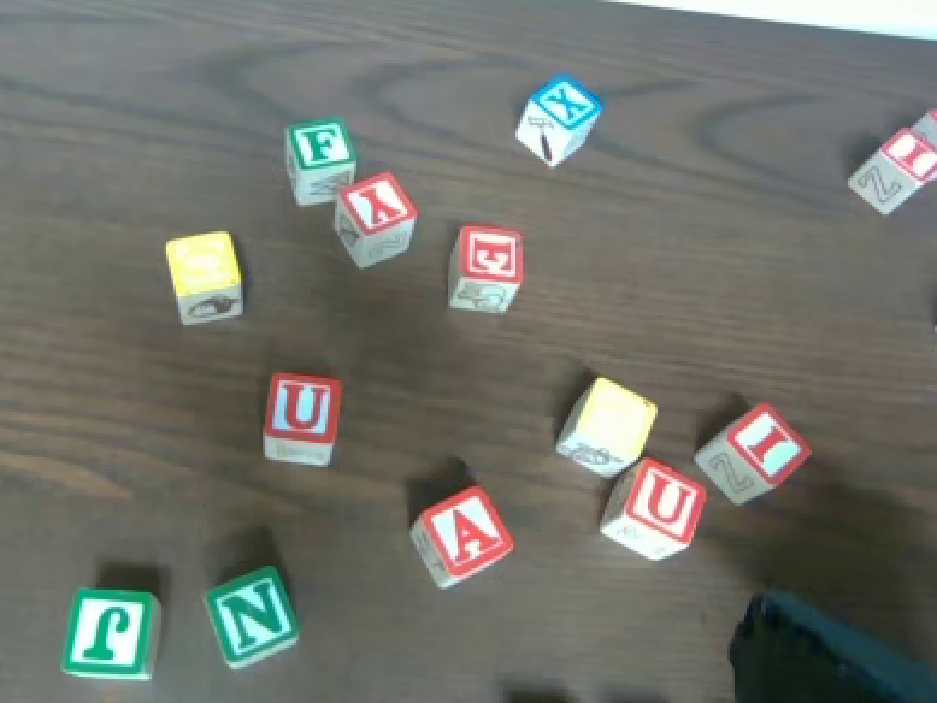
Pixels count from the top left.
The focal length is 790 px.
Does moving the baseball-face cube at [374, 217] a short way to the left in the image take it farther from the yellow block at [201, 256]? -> No
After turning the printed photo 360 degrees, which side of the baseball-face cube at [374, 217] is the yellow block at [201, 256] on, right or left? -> Left
